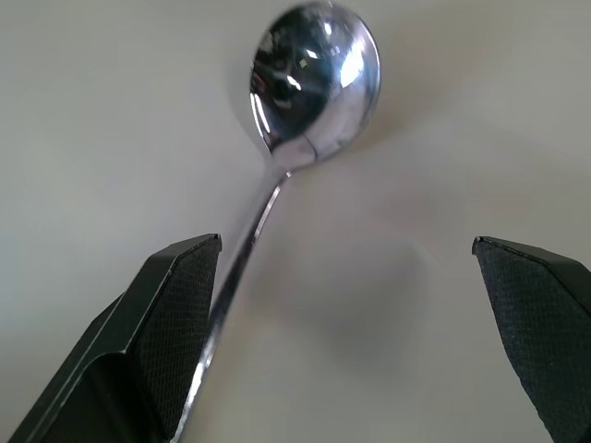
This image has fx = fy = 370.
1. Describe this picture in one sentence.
A shiny metal spoon lies on a plain pale surface, with the dark, textured fingers of a gripper on either side of the lower part of the view.
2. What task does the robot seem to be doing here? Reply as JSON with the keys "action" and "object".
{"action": "pick up", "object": "spoon"}
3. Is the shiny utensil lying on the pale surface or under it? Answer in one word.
On
4. Now find how far the spoon @ 315,79 is from point 241,208. Give it in millimeters. Return JSON.
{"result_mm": 48}
